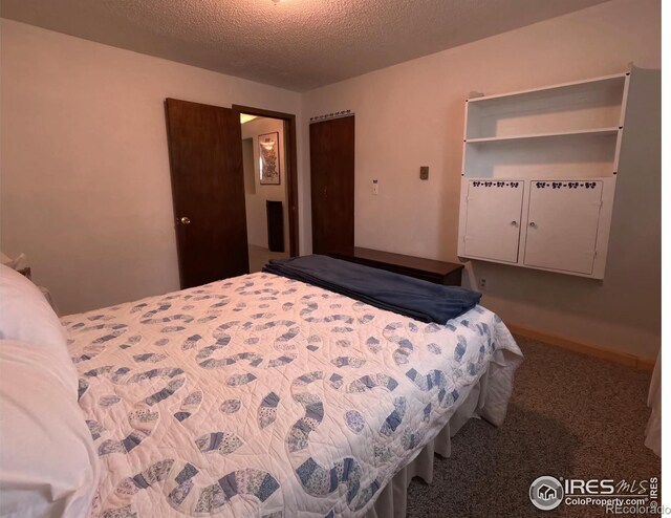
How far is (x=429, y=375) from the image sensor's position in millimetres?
1253

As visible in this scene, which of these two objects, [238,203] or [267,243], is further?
[267,243]

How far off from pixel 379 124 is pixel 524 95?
1.36 m

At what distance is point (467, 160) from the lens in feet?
9.27

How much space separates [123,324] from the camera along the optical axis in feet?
5.19

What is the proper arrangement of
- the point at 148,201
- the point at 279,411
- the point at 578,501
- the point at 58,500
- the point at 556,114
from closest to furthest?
the point at 58,500 < the point at 279,411 < the point at 578,501 < the point at 556,114 < the point at 148,201

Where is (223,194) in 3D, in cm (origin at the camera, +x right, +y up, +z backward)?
(-115, 66, -353)

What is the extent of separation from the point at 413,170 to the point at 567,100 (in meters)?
1.29

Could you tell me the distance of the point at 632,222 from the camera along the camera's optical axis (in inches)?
89.5

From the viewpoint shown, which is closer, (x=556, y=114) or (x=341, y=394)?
(x=341, y=394)

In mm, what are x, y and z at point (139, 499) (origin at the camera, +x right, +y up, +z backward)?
(-414, -510, -729)

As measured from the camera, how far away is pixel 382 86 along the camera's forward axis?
3428 millimetres

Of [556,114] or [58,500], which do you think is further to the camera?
[556,114]

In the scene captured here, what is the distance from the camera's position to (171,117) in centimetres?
307

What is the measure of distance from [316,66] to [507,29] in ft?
5.43

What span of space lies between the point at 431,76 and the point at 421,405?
2.92 metres

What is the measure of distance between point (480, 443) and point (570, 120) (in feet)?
7.40

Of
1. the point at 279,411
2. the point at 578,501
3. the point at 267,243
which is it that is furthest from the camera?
the point at 267,243

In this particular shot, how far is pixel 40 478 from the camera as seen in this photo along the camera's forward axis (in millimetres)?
604

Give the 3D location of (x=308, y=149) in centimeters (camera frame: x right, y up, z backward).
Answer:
(-33, 136, -427)

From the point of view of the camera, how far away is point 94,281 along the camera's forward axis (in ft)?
9.70

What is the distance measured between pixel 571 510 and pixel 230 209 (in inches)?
133

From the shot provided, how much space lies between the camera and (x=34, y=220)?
2.61 metres
